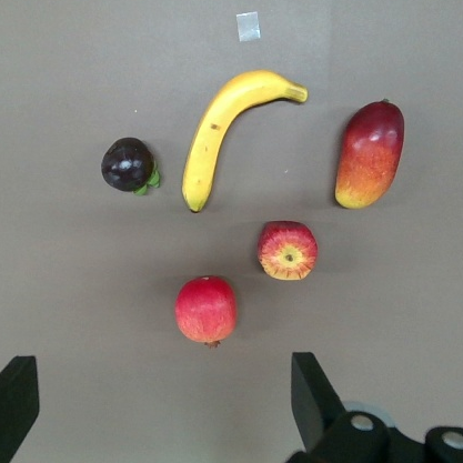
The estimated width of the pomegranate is 74 mm.
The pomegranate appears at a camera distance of 495 mm.
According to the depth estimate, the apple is 469 mm from the camera.
